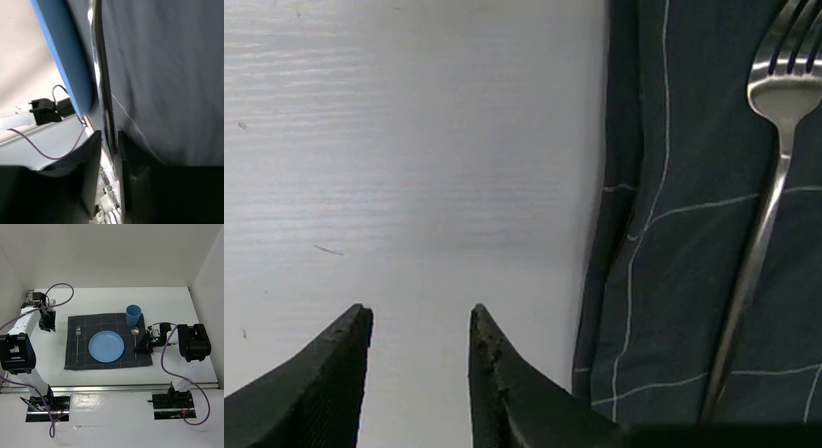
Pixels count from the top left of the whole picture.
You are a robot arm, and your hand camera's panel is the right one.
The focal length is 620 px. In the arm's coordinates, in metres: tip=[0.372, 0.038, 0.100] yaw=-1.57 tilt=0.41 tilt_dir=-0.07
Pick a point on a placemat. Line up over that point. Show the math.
Placemat: at (693, 52)
Spot straight below the gripper: (417, 183)
Error right in the picture ≈ 0.088 m
Error up in the picture ≈ 0.049 m
Picture right, in the arm's axes = (cos(yaw), sin(yaw)) = (cos(-1.57), sin(-1.57)) = (0.001, -1.000)
Picture up, in the arm's axes = (-sin(yaw), cos(yaw)) = (1.000, 0.001)
Move = error right · picture right + error up · picture up = 0.088 · (0.001, -1.000) + 0.049 · (1.000, 0.001) = (0.049, -0.088) m
Target = tip + move = (0.372, 0.038) + (0.049, -0.088) = (0.421, -0.050) m
Distance to move = √(0.049² + (-0.088)²) = 0.101 m
Lined up before moving (within 0.02 m)? 0.101 ≥ 0.02, so no
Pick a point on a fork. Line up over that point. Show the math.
Fork: at (778, 162)
Spot straight below the gripper: (417, 183)
Error right in the picture ≈ 0.128 m
Error up in the picture ≈ 0.011 m
Picture right, in the arm's axes = (cos(yaw), sin(yaw)) = (cos(-1.57), sin(-1.57)) = (0.001, -1.000)
Picture up, in the arm's axes = (-sin(yaw), cos(yaw)) = (1.000, 0.001)
Move = error right · picture right + error up · picture up = 0.128 · (0.001, -1.000) + 0.011 · (1.000, 0.001) = (0.011, -0.128) m
Target = tip + move = (0.372, 0.038) + (0.011, -0.128) = (0.383, -0.090) m
Distance to move = √(0.011² + (-0.128)²) = 0.128 m
Lined up before moving (within 0.02 m)? 0.128 ≥ 0.02, so no
